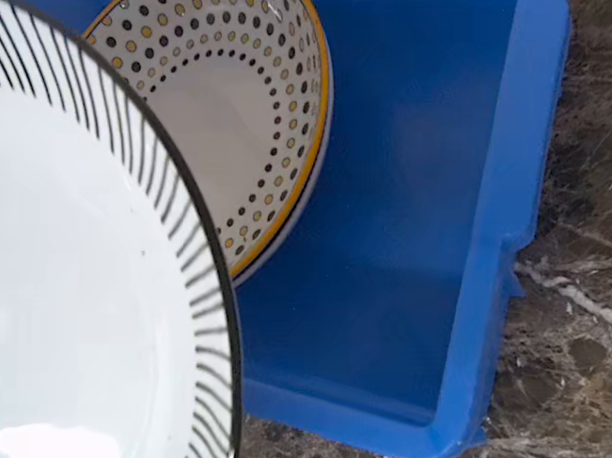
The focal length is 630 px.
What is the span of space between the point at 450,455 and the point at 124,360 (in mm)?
109

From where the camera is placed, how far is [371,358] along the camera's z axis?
0.318 m

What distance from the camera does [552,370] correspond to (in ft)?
0.926

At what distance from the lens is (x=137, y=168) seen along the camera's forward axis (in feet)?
0.600

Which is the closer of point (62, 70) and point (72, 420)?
point (62, 70)

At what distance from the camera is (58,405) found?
20.9 centimetres

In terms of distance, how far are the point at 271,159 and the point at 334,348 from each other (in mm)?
104

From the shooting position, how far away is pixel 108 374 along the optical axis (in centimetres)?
20.1

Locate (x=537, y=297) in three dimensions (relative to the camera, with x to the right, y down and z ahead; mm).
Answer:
(113, 32, 295)

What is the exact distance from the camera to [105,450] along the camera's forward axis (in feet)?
0.662

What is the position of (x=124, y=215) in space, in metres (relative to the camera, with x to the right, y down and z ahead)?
(-0.052, -0.003, 0.196)

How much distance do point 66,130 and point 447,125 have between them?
203mm

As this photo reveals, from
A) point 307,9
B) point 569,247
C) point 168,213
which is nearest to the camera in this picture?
point 168,213

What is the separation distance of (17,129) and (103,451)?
0.315ft

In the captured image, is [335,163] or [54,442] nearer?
[54,442]

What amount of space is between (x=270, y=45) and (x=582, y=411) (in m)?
0.252

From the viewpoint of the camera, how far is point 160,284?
0.190m

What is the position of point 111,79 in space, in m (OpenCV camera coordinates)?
(-0.047, -0.034, 0.167)

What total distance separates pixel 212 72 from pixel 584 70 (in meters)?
0.214

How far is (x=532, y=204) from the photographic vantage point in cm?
21.1

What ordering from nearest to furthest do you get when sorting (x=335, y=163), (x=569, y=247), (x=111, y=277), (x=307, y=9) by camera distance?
1. (x=111, y=277)
2. (x=569, y=247)
3. (x=307, y=9)
4. (x=335, y=163)

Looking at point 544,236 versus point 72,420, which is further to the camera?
point 544,236

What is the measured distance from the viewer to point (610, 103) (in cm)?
30.4
